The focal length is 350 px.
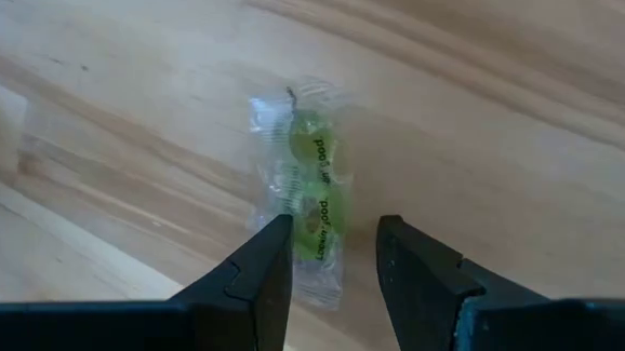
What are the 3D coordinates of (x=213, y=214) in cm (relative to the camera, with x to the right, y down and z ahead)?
(-3.5, 1.4, 12.2)

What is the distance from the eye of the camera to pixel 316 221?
0.111 meters

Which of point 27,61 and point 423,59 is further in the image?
point 27,61

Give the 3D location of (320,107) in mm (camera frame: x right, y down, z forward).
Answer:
(2, -20, 105)

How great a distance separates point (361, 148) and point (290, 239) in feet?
0.113

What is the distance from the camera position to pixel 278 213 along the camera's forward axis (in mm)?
115

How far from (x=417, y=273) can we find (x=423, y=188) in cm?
3.2

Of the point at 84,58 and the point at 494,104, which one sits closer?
the point at 494,104

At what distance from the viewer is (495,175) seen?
0.094 meters

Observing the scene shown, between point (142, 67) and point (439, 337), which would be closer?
point (439, 337)

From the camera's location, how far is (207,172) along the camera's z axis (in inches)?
4.73

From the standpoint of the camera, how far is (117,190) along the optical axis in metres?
0.133

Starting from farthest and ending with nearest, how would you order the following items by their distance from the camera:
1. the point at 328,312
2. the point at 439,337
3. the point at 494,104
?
the point at 328,312 > the point at 494,104 > the point at 439,337

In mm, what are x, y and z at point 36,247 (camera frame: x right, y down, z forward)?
(-123, 32, 153)

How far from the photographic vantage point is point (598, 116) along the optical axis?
0.085 metres

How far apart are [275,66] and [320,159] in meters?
0.032

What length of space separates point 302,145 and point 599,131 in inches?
3.03

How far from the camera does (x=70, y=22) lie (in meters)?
0.125

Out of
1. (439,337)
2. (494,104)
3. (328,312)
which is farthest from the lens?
(328,312)

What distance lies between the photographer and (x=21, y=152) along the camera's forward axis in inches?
5.69

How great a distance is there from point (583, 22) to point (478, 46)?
2.3cm

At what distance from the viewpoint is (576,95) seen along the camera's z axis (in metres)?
0.086

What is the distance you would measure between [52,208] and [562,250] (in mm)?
184
